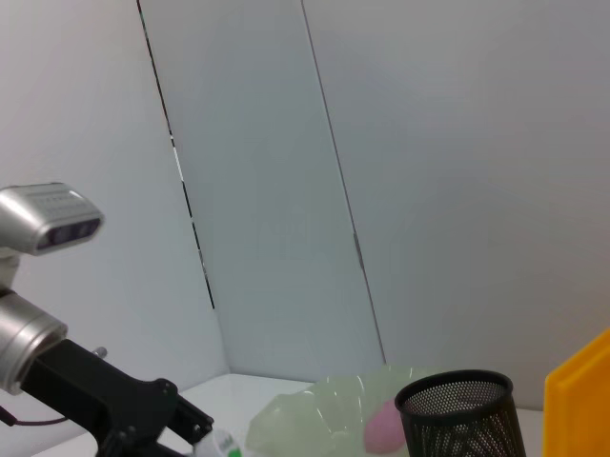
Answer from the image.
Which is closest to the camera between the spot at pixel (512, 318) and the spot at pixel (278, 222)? spot at pixel (512, 318)
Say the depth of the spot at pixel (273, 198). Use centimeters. 84.6
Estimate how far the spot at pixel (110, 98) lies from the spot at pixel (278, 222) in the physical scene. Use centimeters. 36.9
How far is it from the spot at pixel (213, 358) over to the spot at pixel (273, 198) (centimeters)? 35.1
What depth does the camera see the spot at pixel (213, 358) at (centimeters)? 103.0
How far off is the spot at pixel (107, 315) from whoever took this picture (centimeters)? 92.2
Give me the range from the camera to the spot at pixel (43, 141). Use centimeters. 88.7
